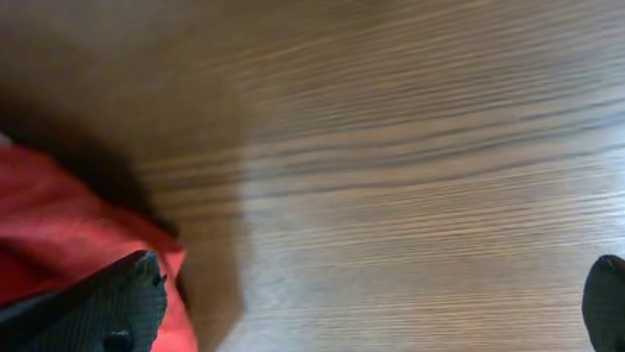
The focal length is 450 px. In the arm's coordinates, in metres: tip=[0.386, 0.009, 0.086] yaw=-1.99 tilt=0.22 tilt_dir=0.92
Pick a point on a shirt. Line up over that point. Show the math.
Shirt: at (16, 232)
Going straight down, the gripper lands at: (426, 111)
Offset right in the image ≈ -0.171 m
Offset up in the image ≈ -0.054 m
Image right, in the arm's axes = (cos(yaw), sin(yaw)) = (cos(-1.99), sin(-1.99)) = (-0.407, -0.913)
Image up, in the arm's axes = (-sin(yaw), cos(yaw)) = (0.913, -0.407)
Move = offset right × image right + offset up × image up = -0.171 × (-0.407, -0.913) + (-0.054) × (0.913, -0.407) = (0.020, 0.178) m
Target = tip + move = (0.386, 0.009) + (0.020, 0.178) = (0.406, 0.187) m
Distance to move = √(0.020² + 0.178²) = 0.179 m
Lined up to begin with (within 0.02 m)? 0.179 ≥ 0.02, so no
